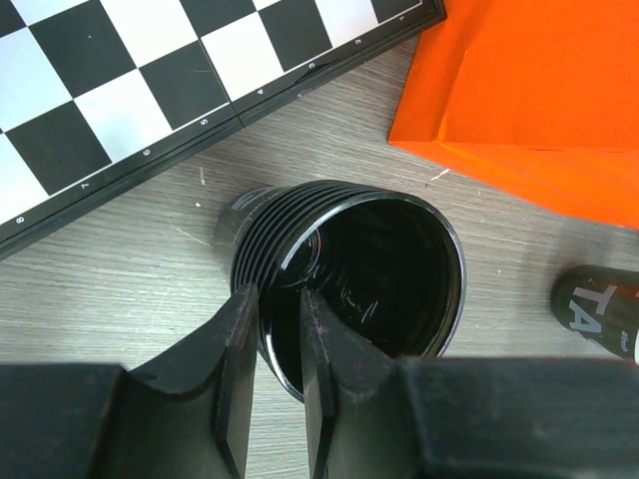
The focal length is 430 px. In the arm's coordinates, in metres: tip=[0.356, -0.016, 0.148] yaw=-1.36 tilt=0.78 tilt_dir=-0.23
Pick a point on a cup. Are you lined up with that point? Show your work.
Cup: pixel (638, 311)
Going straight down, the gripper lands at: (198, 235)
Gap right in the image ≈ 0.324 m
Gap up in the image ≈ -0.069 m
Image right, in the arm's axes = (cos(yaw), sin(yaw)) = (cos(-1.36), sin(-1.36)) = (0.209, -0.978)
Image up, in the arm's axes = (-sin(yaw), cos(yaw)) = (0.978, 0.209)
Move = gap right · image right + gap up · image up = 0.324 · (0.209, -0.978) + (-0.069) · (0.978, 0.209) = (0.000, -0.331) m
Goal = tip + move = (0.356, -0.016) + (0.000, -0.331) = (0.356, -0.347) m
Distance to move = √(0.000² + (-0.331)²) = 0.331 m
Lined up (within 0.02 m)? 0.331 ≥ 0.02, so no
